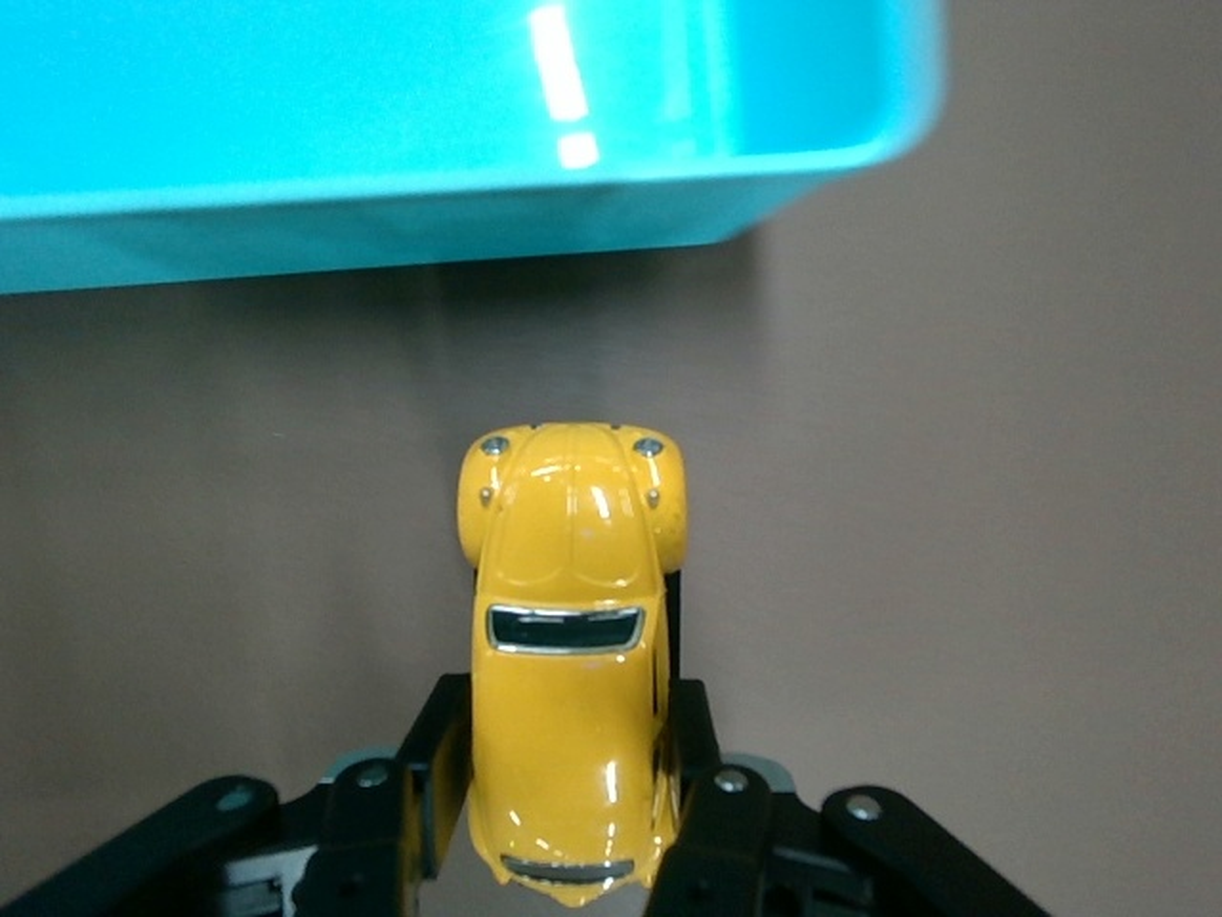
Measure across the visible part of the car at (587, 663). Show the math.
Physical span: about 4.0 cm
Edges: (472, 663), (673, 663)
Span in the image = 673 - 472 = 201 px
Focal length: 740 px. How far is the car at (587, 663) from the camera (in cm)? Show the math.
Depth = focal length * physical span / span in the image = 740 * 4.0 / 201 = 14.7 cm
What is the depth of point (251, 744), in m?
0.231
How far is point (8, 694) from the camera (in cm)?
22.4
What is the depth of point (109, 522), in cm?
22.3
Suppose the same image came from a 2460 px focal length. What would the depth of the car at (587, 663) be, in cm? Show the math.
Depth = focal length * physical span / span in the image = 2460 * 4.0 / 201 = 49.0 cm
